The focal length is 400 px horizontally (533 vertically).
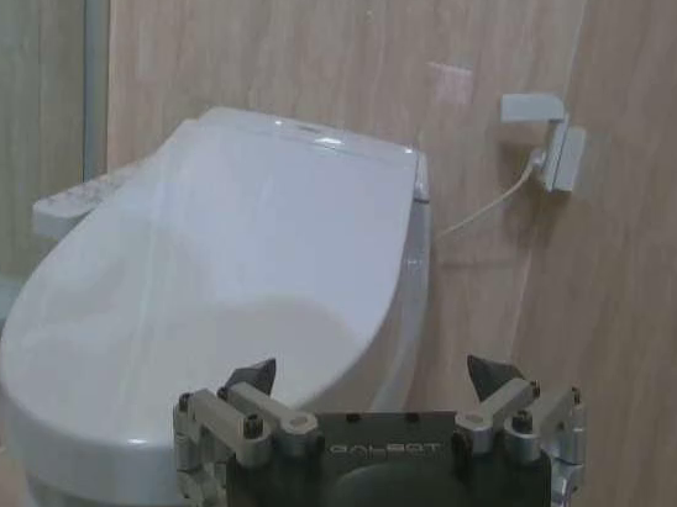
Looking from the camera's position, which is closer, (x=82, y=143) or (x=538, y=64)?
(x=538, y=64)

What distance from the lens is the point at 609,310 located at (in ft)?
1.822

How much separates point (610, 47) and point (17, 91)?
3.840ft

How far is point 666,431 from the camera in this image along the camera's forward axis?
0.405 metres

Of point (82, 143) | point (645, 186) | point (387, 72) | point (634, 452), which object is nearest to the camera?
point (634, 452)

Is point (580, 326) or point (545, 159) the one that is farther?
point (545, 159)

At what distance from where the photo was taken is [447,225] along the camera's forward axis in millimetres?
851

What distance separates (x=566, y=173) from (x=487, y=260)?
197mm

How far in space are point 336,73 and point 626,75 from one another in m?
0.539

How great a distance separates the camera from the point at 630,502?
1.452ft

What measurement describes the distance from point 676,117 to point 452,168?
1.338 ft

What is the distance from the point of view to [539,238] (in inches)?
31.76

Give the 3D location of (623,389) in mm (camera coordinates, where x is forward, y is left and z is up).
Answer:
(492, -366, -131)

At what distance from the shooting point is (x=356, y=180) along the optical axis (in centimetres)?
53.8

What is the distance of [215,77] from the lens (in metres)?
0.918

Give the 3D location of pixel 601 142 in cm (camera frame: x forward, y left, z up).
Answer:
(65.7, -44.9, 14.3)

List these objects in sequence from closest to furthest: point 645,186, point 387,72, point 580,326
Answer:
point 645,186 < point 580,326 < point 387,72

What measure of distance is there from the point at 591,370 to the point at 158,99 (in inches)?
37.89

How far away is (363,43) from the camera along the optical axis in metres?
0.855

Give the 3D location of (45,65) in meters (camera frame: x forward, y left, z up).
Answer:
(0.904, 0.645, 0.311)

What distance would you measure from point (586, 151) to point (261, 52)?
68.2 centimetres

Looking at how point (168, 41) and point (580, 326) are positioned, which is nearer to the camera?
point (580, 326)

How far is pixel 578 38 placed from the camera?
0.772 meters
